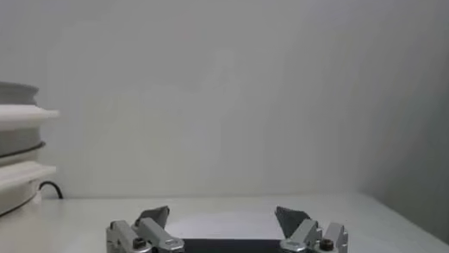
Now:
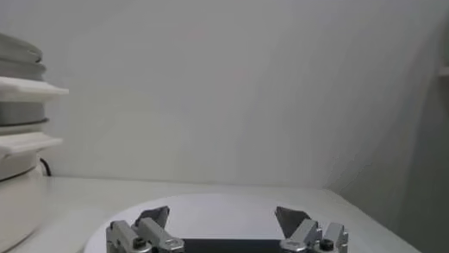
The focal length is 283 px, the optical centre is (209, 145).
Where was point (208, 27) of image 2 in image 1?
[214, 28]
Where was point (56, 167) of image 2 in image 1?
[67, 190]
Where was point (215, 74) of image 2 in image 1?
[225, 78]
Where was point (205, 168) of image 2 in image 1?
[223, 180]
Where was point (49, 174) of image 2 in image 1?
[61, 197]
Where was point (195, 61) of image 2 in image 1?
[203, 66]
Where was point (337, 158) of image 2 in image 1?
[369, 159]
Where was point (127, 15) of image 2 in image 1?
[127, 25]
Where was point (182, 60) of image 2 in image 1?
[189, 66]
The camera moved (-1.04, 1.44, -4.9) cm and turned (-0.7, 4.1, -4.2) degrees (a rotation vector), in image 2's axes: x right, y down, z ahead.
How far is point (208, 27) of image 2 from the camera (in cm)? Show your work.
Same point in image 1: (214, 28)
Lens distortion: small
With the camera's turn undone = (214, 28) rotated by (0.7, -4.1, 4.2) degrees = (202, 24)
Shift in x = 202 - 208 = -6 px, too small to triangulate
Depth by eye: about 60.3 cm
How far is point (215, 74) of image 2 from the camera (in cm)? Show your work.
Same point in image 1: (225, 78)
Lens distortion: small
With the camera's turn undone = (225, 78) rotated by (0.7, -4.1, 4.2) degrees = (210, 75)
Shift in x = 210 - 215 = -5 px, too small to triangulate
Depth by eye: about 62.1 cm
